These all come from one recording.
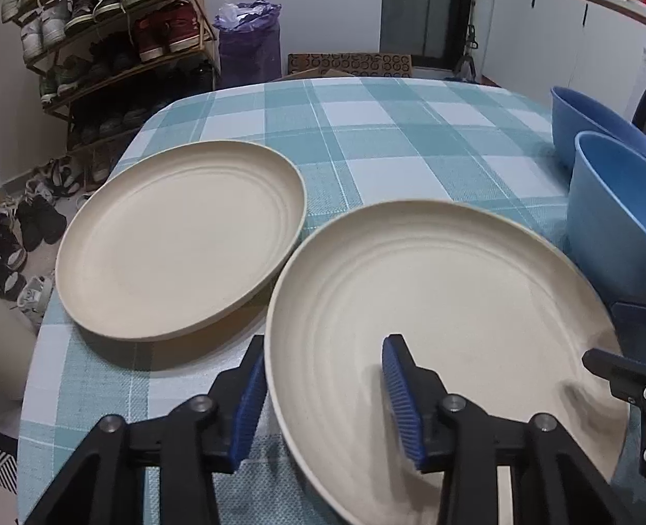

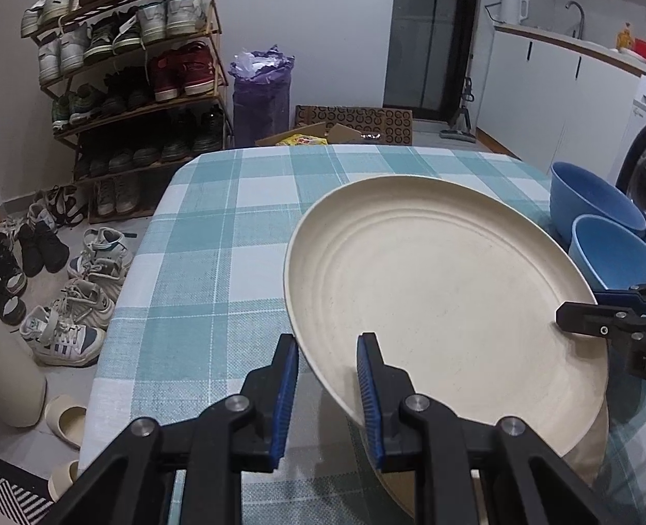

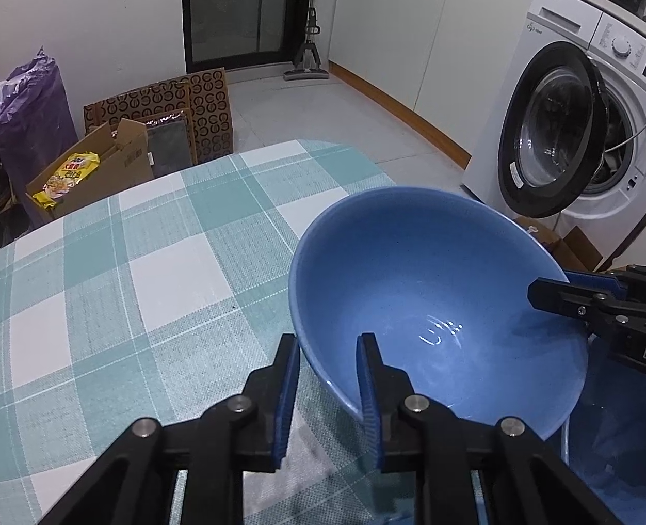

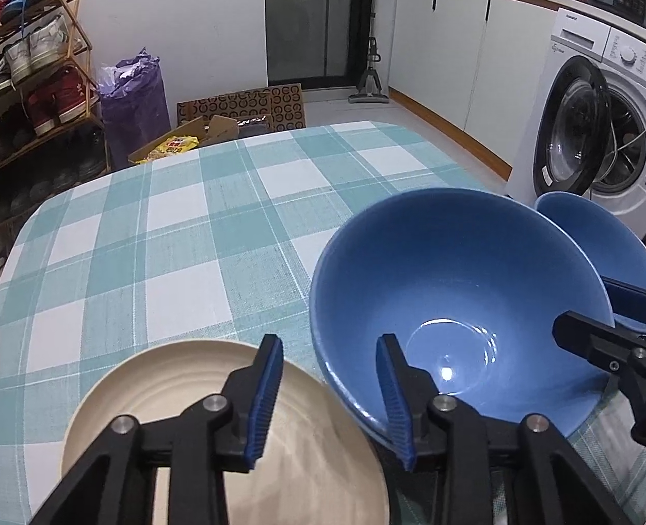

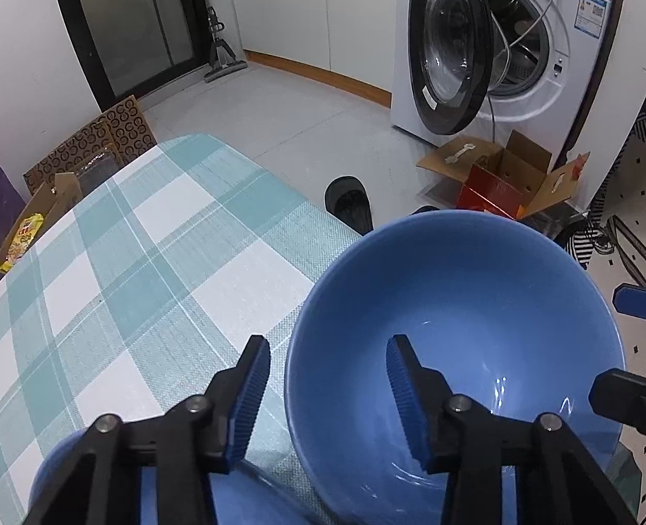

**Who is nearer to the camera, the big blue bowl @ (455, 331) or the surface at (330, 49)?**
The big blue bowl @ (455, 331)

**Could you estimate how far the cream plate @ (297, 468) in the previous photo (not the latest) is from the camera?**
15.3 cm

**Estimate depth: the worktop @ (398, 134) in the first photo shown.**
31.8 cm

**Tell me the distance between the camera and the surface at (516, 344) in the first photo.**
14.3 cm

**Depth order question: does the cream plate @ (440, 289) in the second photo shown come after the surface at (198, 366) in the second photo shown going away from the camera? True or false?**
False

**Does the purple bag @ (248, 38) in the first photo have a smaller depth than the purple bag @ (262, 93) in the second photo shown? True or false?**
True

